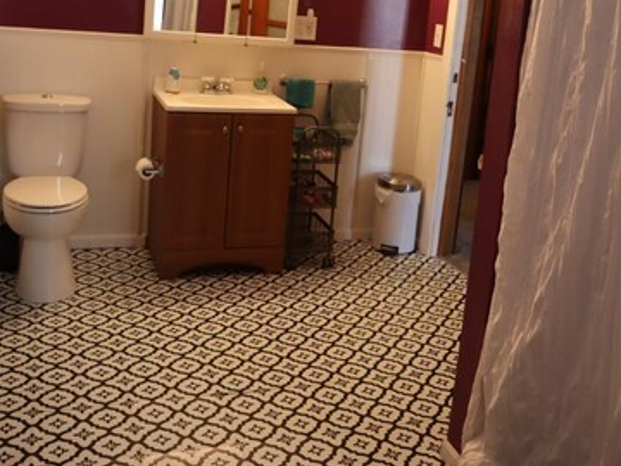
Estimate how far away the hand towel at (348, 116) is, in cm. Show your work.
Edge pixels: (351, 80), (346, 145)
True size ≈ 35.5 cm
Apparent size = sqrt((351 - 346)^2 + (145 - 80)^2) = 65 px
Focal length ≈ 800 px
Depth = focal length * true size / apparent size = 800 * 35.5 / 65 = 436.9 cm
